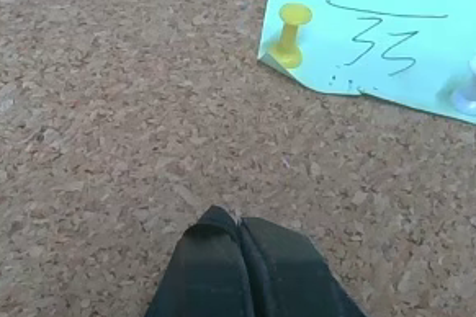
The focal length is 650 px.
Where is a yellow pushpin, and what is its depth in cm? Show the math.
Position in the image: (295, 15)
Edges: (283, 67), (298, 4)
Span in pixels = sqrt((298 - 283)^2 + (67 - 4)^2) = 65 px
Physical span ≈ 1.3 cm
Depth = focal length * physical span / span in pixels = 650 * 1.3 / 65 = 13.0 cm
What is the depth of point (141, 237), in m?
0.11
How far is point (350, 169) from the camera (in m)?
0.12
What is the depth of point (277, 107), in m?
0.13
